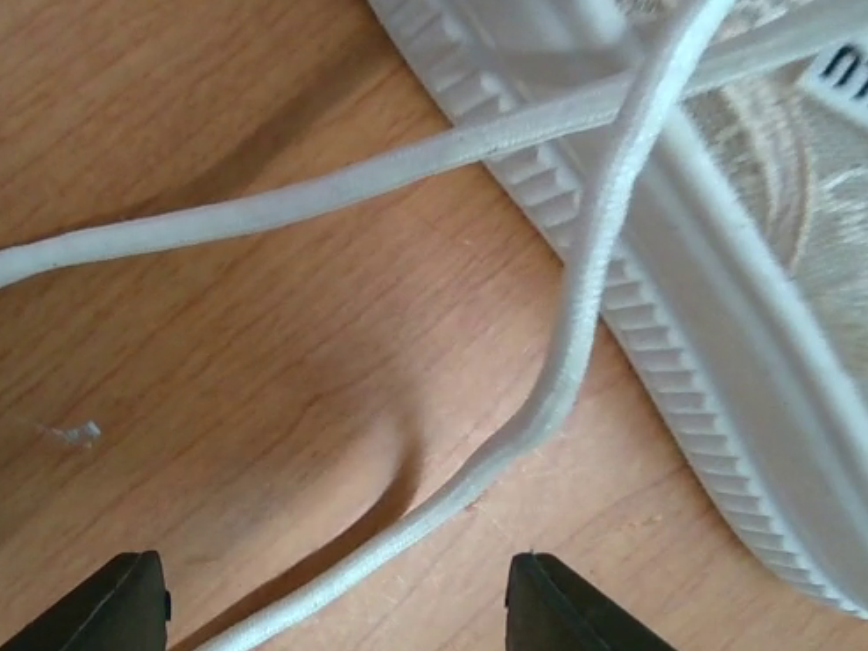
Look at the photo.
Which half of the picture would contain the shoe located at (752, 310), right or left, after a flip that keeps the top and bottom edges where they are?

Left

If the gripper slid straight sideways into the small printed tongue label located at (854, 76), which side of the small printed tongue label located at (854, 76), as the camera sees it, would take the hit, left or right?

Left

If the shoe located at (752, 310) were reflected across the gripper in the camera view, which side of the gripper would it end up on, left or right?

Left

